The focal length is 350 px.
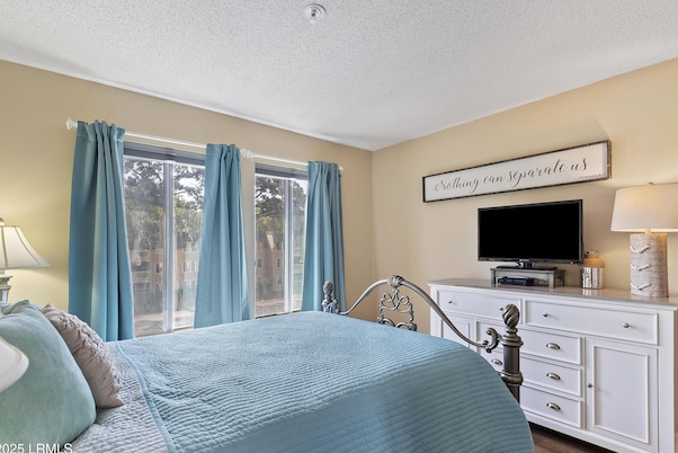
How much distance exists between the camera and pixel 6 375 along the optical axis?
0.45m

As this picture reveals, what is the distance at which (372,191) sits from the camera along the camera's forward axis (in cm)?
430

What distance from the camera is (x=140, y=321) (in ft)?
8.98

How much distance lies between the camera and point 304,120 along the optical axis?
3.29m

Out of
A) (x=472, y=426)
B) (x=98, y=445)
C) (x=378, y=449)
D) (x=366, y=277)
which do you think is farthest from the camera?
(x=366, y=277)

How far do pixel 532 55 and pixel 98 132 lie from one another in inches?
115

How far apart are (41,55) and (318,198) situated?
2.33 m

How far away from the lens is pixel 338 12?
70.0 inches

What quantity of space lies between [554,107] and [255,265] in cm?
289

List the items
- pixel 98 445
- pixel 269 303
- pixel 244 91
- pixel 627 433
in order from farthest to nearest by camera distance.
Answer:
1. pixel 269 303
2. pixel 244 91
3. pixel 627 433
4. pixel 98 445

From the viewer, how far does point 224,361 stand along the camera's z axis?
1.47 metres

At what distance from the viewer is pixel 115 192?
248cm

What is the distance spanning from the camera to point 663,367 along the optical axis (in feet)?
6.06

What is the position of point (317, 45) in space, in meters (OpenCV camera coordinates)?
(-0.13, -1.07, 2.07)

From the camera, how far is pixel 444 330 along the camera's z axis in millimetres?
2819

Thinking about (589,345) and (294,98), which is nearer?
(589,345)

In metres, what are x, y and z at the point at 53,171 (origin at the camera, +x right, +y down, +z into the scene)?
(-1.92, -0.37, 2.37)

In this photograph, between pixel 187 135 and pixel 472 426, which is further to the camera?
pixel 187 135

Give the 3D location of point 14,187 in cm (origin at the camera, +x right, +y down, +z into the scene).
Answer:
(-206, -25, 223)

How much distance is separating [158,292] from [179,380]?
1.78m

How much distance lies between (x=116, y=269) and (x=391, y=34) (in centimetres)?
233

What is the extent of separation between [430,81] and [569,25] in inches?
34.4

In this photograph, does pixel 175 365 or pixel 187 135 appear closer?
pixel 175 365
